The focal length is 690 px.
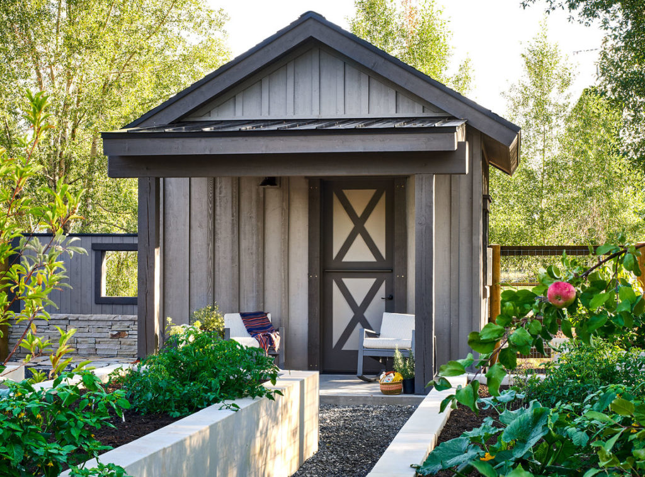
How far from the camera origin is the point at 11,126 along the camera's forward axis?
17.8 m

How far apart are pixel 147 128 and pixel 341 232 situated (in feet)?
8.60

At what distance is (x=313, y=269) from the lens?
27.8ft

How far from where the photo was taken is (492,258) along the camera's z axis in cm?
968

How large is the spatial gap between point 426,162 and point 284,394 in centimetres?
313

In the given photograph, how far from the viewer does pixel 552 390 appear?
13.4 ft

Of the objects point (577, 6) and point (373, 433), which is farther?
point (577, 6)

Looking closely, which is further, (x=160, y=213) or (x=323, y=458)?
(x=160, y=213)

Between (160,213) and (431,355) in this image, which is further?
(160,213)

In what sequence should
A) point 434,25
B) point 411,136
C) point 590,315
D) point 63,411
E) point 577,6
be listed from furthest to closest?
point 434,25
point 577,6
point 411,136
point 63,411
point 590,315

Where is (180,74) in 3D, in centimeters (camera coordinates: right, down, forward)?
(-421, -486, 2050)

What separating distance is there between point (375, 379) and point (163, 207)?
3.38 m

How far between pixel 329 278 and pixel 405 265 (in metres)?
0.97

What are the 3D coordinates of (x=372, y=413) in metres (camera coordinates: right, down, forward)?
(0.48, 1.67, 6.61)

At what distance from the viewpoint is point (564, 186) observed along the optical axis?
22.0 m

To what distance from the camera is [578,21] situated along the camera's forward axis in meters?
13.9

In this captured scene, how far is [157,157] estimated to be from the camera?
24.9 feet

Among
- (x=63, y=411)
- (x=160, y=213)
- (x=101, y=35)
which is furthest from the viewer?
(x=101, y=35)

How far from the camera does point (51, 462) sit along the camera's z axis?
97.3 inches

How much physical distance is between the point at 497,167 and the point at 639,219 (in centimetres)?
1385

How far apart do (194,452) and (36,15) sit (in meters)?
16.3

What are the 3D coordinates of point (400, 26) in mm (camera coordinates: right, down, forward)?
(2731, -7369, 24062)

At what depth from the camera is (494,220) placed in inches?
901
